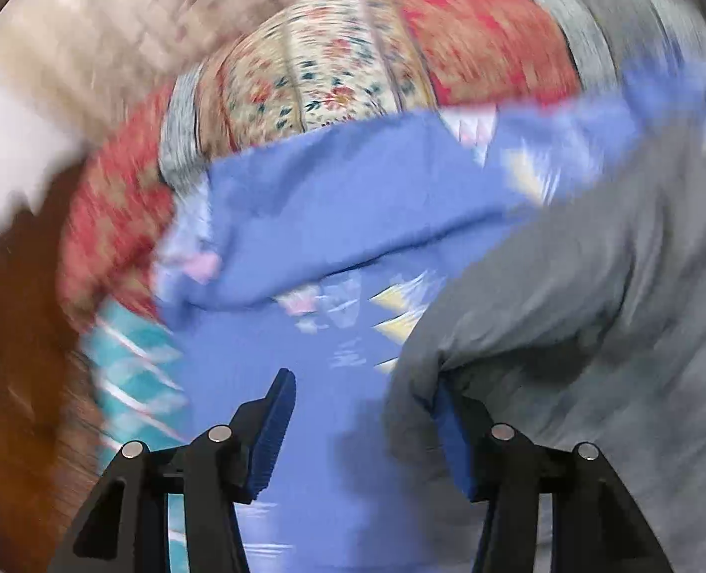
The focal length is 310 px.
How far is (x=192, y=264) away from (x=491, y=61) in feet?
1.816

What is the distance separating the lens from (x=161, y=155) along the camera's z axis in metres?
0.445

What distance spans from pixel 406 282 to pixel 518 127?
0.830 feet

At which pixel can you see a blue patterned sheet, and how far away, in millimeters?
(338, 198), 394 millimeters

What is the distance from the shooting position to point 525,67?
0.972 feet

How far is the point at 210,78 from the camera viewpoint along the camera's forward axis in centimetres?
41.4

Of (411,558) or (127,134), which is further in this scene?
(127,134)

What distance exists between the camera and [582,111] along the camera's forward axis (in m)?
0.290

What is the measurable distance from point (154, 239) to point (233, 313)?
21.1 centimetres

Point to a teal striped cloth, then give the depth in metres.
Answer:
[128,357], 0.413 metres

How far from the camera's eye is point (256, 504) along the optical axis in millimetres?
324

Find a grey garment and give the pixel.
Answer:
(607,283)

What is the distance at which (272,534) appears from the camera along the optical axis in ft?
0.978

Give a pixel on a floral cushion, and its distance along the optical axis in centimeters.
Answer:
[319,89], 37.4 centimeters

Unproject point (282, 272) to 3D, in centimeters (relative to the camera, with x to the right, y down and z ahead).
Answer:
(-9.9, -2.0, 42.2)

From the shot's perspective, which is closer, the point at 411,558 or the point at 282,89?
the point at 411,558

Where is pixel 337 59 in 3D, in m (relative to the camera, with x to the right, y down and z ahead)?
(-0.024, -0.330, 0.356)

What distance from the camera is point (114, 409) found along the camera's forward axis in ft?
1.165

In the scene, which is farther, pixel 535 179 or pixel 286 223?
pixel 286 223

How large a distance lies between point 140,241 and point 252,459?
0.554m

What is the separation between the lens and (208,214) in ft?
1.517
